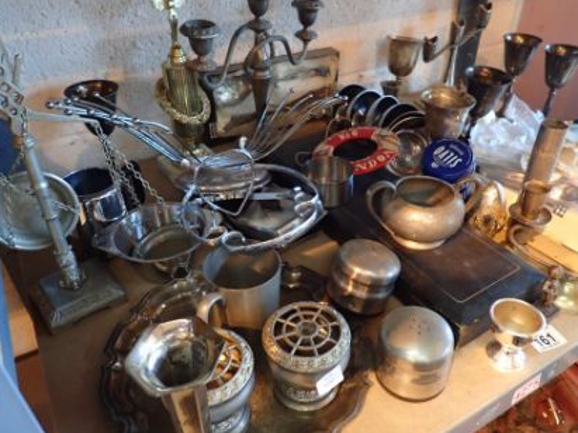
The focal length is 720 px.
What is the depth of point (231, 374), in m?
0.739
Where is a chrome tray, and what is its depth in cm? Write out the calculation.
Position in the image: (266, 411)
Edge pixels: (108, 411), (370, 383)
Span in pixels = √((370 − 108)² + (411 − 383)²) = 263 px
Actual span ≈ 28.7 cm
Depth = focal length × actual span ÷ span in pixels = 720 × 28.7 ÷ 263 = 78.6 cm
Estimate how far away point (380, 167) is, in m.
1.056
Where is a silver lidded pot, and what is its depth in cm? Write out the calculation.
Position in the image: (307, 353)
Edge pixels: (307, 301), (307, 411)
Span in pixels = 411 − 301 = 110 px
Actual span ≈ 11.8 cm
Depth = focal length × actual span ÷ span in pixels = 720 × 11.8 ÷ 110 = 77.2 cm
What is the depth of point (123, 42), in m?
1.045
